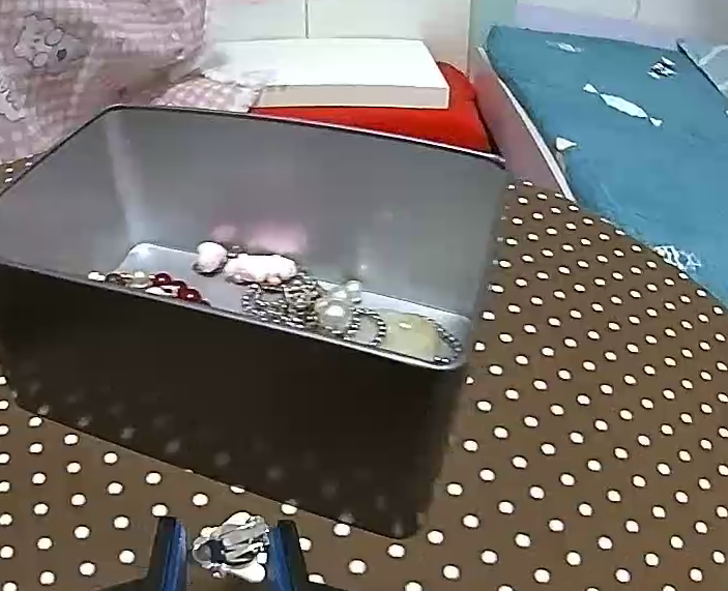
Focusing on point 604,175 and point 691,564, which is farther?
point 604,175

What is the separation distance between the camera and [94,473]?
0.572 ft

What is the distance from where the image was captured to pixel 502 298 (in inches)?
9.67

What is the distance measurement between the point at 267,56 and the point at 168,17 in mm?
307

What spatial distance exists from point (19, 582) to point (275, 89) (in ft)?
3.73

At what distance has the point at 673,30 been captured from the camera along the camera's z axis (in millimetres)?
1374

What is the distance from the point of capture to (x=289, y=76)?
47.51 inches

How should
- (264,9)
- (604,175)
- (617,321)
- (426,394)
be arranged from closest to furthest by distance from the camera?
(426,394), (617,321), (604,175), (264,9)

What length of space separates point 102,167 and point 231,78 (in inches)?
41.84

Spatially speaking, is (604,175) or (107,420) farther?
(604,175)

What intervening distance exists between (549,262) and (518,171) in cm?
92.4

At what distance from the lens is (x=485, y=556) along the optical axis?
0.539 feet

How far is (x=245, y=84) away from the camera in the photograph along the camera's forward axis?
117.1cm

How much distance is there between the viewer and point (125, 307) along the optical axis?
0.454 ft

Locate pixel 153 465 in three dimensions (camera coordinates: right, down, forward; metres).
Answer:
(-0.062, 0.050, 0.178)

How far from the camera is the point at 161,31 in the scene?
1021 mm

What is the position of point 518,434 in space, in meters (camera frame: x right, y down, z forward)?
(0.050, 0.042, 0.196)
